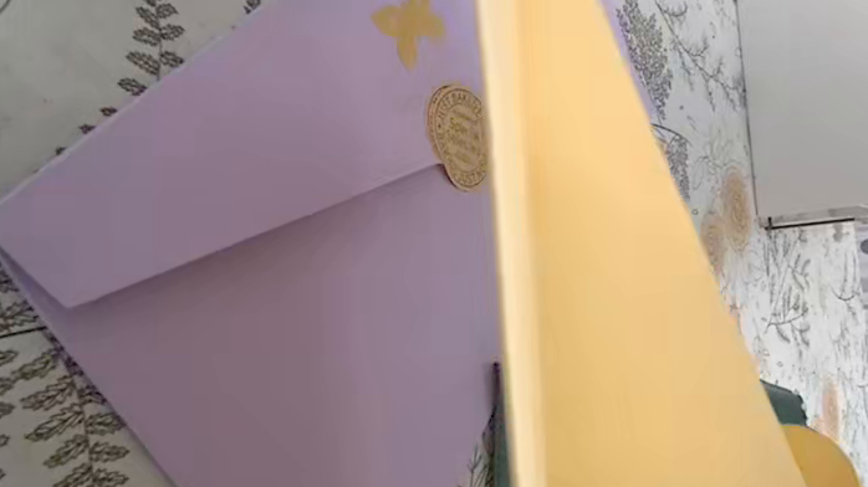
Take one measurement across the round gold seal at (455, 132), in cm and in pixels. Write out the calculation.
True size ~ 2.6 cm
Edges: (453, 83), (459, 187)
Size in pixels = sqrt((459 - 453)**2 + (187 - 83)**2) = 104 px
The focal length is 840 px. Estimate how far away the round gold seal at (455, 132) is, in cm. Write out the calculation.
Distance from the camera = focal length * true size / size in pixels = 840 * 2.6 / 104 = 21.0 cm
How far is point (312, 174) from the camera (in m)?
0.17
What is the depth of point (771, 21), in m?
0.43
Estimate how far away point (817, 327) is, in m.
0.52
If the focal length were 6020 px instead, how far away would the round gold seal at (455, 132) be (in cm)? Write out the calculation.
Distance from the camera = focal length * true size / size in pixels = 6020 * 2.6 / 104 = 150.5 cm
